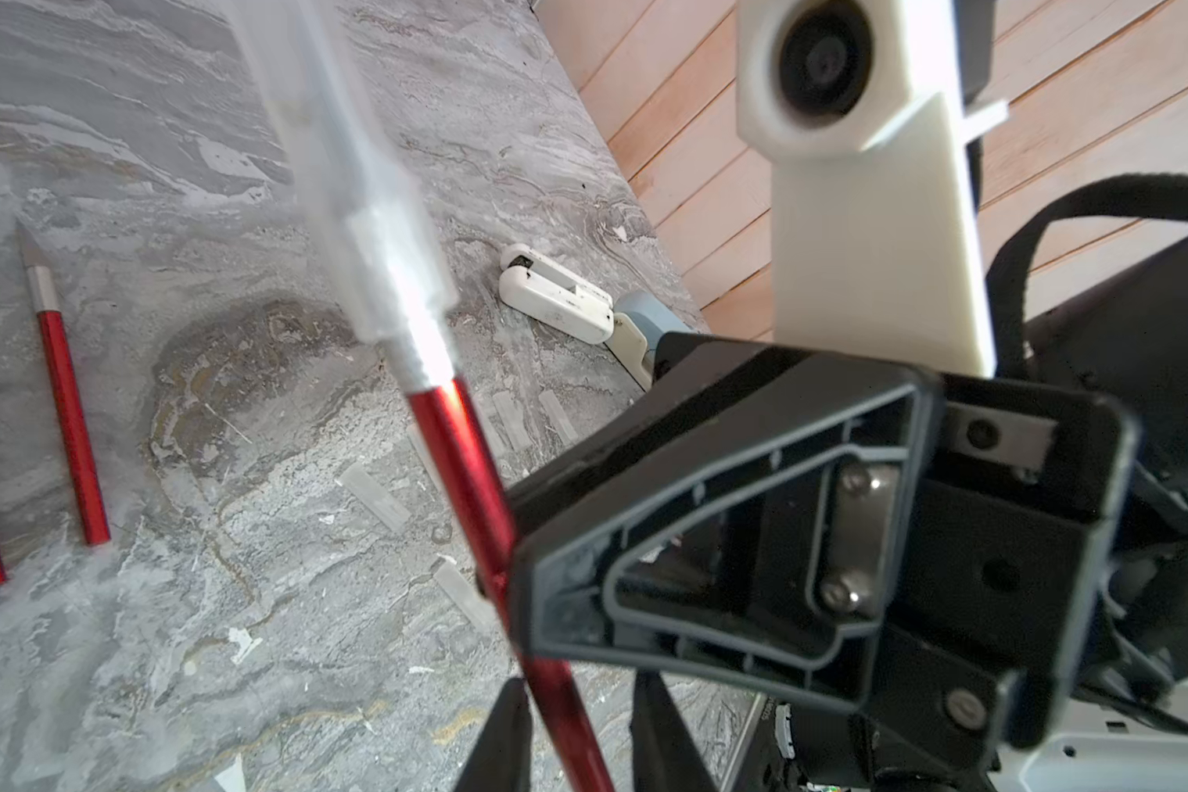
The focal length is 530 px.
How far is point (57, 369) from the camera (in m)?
0.214
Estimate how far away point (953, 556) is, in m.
0.098
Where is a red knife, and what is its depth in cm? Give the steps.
Position in the image: (36, 264)
Edges: (30, 233), (99, 543)
Size in the image = sqrt((99 - 30)**2 + (543 - 233)**2) = 318 px
Actual size ~ 13.1 cm
Depth = focal length * actual size / size in the image = 530 * 13.1 / 318 = 21.8 cm
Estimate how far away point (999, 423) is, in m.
0.093
